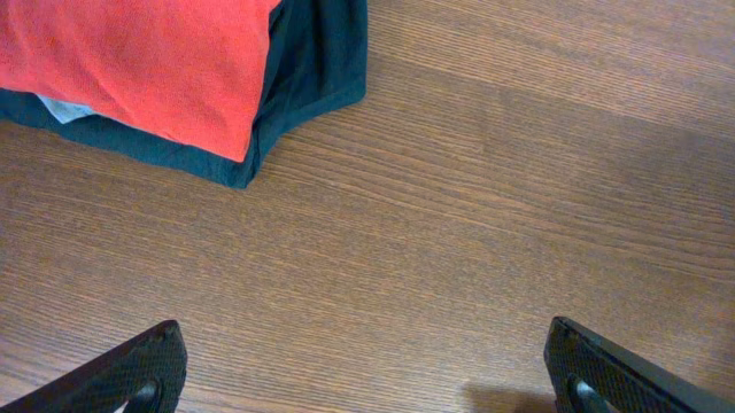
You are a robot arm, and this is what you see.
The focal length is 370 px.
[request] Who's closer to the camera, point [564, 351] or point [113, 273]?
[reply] Point [564, 351]
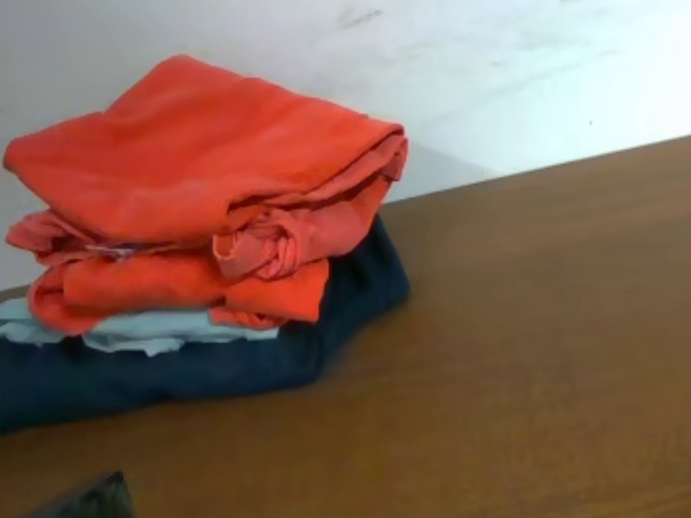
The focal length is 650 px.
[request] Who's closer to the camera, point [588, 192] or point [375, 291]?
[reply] Point [375, 291]
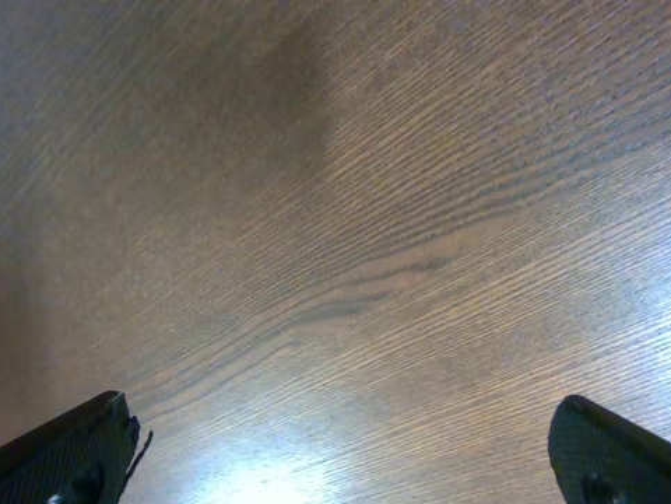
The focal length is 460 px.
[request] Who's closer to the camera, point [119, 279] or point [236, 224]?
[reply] Point [236, 224]
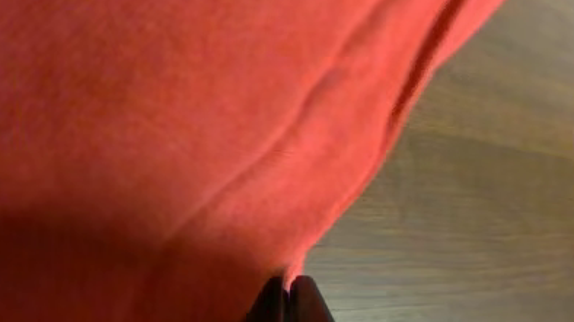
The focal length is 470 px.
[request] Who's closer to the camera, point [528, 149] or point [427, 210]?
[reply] Point [427, 210]
